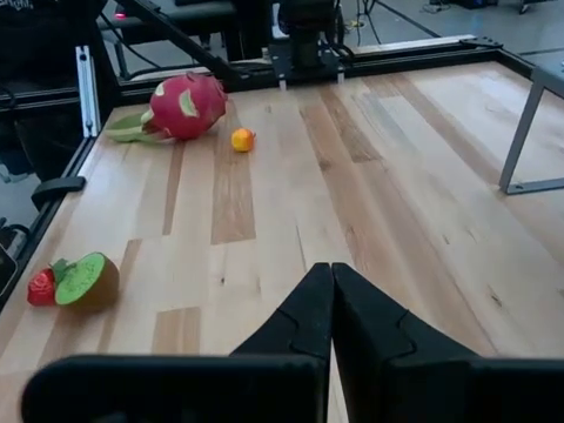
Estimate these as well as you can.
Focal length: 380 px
Q1. Estimate the camera's range to the dragon fruit @ (188, 106). [mm] A rough figure will do. Write numbers in words.
A1. five hundred twenty-six millimetres

Q2. Any idea how far the surface at (397, 394) is from the surface at (18, 119)? [mm] A rough figure will do. Write numbers in words.
A2. eight hundred thirty-six millimetres

Q3. Please compare the surface at (397, 394) and the surface at (523, 203) and say which is nearer to the camera.
A3. the surface at (397, 394)

Q4. How big is the depth gap between the surface at (73, 293) and the surface at (489, 373)? [mm] A rough figure will do. Write numbers in words.
A4. two hundred eighty millimetres

Q5. What's the z-distance of the surface at (39, 111) from the camera? [mm] A rough figure will do. Write numbers in words.
A5. six hundred ninety-three millimetres

